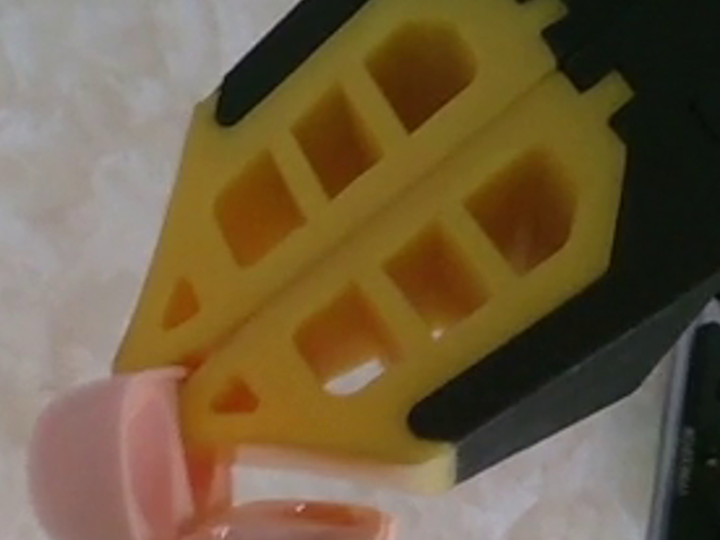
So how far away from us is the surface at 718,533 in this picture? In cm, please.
51.3
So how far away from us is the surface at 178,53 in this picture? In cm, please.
39.5
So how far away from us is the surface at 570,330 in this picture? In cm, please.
10.3
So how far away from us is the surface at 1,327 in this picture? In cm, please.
29.9
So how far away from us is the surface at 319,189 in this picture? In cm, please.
11.6
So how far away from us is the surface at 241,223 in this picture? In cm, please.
12.6
